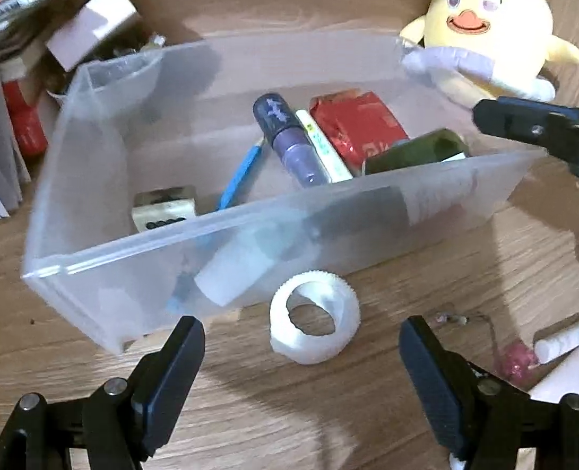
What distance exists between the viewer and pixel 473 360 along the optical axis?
5.75 inches

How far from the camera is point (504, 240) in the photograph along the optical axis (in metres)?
0.199

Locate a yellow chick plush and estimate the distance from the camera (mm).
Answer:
(488, 32), 225 mm

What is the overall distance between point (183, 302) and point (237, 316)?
35 millimetres

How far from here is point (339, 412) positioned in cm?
13.0

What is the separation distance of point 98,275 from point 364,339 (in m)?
0.122

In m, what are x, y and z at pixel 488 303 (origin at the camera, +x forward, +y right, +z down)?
(0.168, 0.120, 0.042)

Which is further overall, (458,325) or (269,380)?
(458,325)

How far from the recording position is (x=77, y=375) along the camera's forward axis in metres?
0.127

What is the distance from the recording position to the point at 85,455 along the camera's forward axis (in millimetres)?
104

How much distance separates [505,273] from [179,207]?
20.4 centimetres

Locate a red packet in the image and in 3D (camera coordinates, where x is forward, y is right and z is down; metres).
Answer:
(356, 124), at (0.222, 0.048, -0.080)

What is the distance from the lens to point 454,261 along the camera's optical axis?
0.608ft

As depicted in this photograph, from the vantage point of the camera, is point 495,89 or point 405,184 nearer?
point 405,184

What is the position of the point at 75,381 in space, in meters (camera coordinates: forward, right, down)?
(0.125, -0.108, 0.072)

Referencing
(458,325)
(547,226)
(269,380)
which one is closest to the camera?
(269,380)

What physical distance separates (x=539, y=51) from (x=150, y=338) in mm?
400

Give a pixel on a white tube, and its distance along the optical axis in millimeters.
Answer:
(568, 339), 136 millimeters

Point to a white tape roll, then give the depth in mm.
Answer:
(316,318), 159 mm

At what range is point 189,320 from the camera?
102mm

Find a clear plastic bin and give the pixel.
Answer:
[101, 233]

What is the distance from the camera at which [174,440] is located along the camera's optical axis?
0.382 feet

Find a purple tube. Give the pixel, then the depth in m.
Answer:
(290,142), 0.202 m
